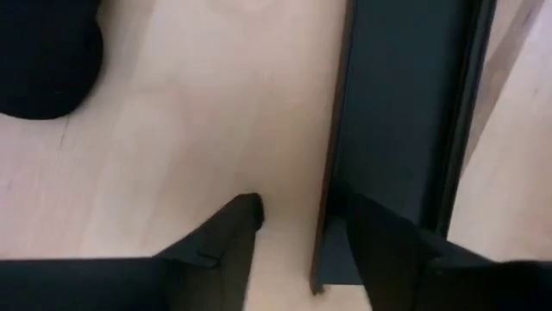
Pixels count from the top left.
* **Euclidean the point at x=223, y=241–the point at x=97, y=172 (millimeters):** 55
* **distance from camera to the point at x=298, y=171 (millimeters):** 100
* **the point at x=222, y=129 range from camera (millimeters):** 94
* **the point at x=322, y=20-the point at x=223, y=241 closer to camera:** point at x=223, y=241
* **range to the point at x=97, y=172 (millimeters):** 91
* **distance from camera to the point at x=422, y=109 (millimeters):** 100
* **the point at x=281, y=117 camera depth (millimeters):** 96
